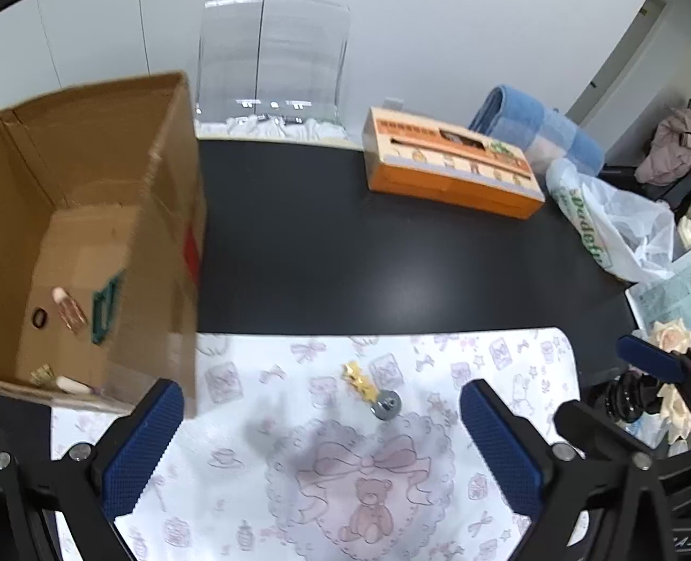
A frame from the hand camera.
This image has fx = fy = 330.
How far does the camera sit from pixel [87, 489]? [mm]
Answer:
47
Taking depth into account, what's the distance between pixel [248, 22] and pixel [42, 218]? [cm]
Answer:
92.9
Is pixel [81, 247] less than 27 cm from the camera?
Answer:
no
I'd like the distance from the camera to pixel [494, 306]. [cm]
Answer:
47.8
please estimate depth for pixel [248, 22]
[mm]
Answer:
818
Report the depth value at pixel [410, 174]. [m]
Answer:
0.482
